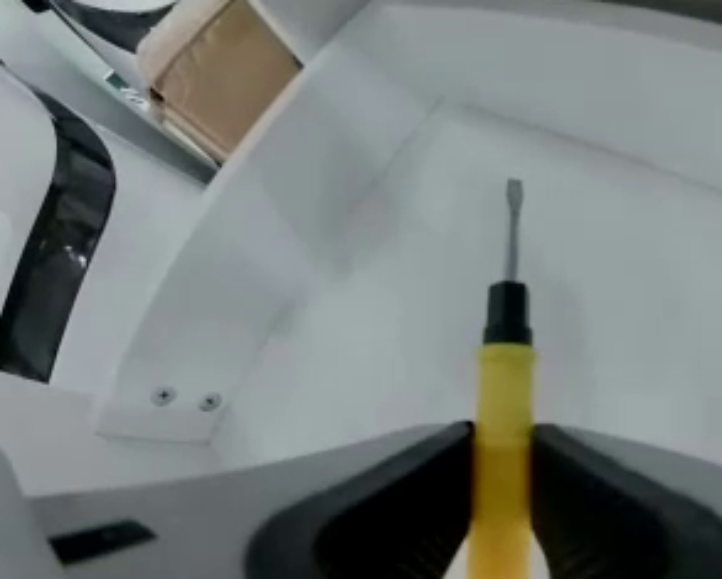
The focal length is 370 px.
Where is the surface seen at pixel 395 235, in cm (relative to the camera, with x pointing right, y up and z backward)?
(1.8, 3.0, -21.0)

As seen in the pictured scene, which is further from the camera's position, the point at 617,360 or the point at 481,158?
the point at 481,158

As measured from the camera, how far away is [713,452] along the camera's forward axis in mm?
92

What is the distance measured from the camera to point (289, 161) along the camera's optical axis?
0.660 ft

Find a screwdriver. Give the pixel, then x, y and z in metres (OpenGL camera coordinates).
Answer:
[501, 449], at (0.038, -0.049, -0.101)

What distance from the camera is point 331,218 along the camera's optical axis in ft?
0.759

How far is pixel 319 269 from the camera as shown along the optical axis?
0.785ft

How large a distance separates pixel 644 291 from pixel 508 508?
100 millimetres

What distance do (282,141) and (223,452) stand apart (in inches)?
7.90

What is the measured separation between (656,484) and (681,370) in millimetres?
81

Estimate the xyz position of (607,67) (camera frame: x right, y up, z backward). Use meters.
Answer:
(0.087, 0.085, -0.102)

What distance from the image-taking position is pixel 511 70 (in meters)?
0.145

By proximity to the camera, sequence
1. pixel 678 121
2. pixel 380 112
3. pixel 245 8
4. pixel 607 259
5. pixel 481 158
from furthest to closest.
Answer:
pixel 245 8 > pixel 380 112 > pixel 481 158 > pixel 607 259 > pixel 678 121

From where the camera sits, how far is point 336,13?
7.26 inches

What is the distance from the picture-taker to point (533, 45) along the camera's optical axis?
121 millimetres

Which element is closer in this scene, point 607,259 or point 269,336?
point 607,259

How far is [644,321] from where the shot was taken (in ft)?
0.390

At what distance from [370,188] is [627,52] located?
0.166 meters
